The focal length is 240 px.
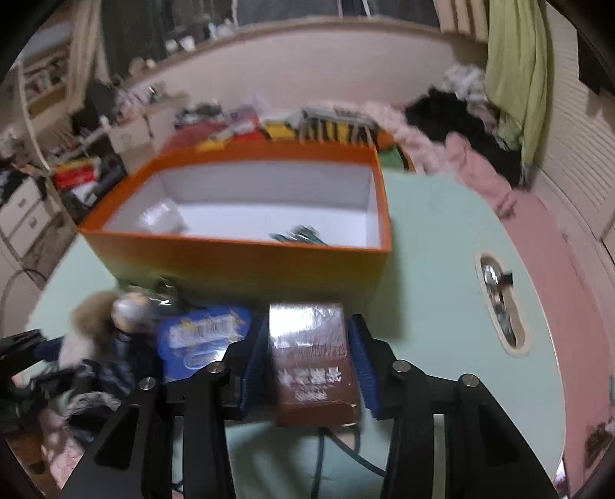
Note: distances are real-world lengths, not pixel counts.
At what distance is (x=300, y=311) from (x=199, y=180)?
206 mm

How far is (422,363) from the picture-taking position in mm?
128

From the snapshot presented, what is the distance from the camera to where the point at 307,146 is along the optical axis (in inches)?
7.98

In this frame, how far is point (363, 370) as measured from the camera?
0.268 ft

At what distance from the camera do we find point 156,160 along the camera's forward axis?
0.23 metres

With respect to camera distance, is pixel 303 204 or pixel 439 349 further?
pixel 303 204

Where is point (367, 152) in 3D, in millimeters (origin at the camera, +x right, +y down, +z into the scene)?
(55, -92, 199)

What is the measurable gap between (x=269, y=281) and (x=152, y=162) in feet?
0.76

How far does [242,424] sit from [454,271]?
7.50 inches

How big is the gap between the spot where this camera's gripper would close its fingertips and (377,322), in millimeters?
51

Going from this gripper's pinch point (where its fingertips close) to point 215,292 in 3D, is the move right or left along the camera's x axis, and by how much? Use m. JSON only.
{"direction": "left", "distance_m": 0.060}

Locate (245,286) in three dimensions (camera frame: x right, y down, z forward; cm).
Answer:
(-3.6, 1.9, 13.6)

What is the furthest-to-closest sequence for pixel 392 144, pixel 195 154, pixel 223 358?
pixel 392 144
pixel 195 154
pixel 223 358

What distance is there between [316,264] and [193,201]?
8.35 inches

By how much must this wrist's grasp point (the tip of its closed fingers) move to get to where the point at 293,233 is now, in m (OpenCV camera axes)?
(-0.012, -0.054, 0.074)

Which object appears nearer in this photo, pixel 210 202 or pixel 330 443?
pixel 330 443

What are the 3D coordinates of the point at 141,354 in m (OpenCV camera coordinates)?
(-0.096, 0.058, 0.105)

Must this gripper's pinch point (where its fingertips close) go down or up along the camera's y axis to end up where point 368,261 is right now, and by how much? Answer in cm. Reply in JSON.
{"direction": "up", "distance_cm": 3.3}

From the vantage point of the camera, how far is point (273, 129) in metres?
0.33

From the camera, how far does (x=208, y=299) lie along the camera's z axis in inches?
6.09

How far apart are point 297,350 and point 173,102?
1.46 m

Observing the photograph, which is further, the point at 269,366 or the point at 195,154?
the point at 195,154

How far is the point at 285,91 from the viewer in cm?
114.3

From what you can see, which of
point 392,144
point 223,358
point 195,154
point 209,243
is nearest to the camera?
point 223,358

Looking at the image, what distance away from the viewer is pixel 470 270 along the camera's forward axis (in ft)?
0.56

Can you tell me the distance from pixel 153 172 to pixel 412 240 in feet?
0.96

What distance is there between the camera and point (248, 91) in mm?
1092
